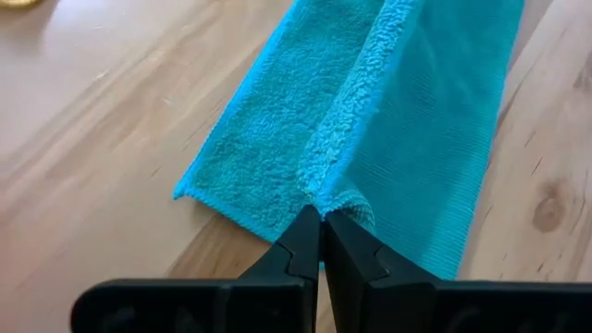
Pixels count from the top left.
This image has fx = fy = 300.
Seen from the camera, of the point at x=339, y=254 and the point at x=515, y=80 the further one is the point at x=515, y=80.
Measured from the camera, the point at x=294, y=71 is 16 centimetres away.
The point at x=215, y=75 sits 16 centimetres from the camera.
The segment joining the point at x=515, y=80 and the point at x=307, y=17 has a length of 15 centimetres.
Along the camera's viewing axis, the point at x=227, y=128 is 15 centimetres out.
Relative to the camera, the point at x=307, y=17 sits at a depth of 17 centimetres.
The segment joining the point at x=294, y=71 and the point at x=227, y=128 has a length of 5 centimetres.
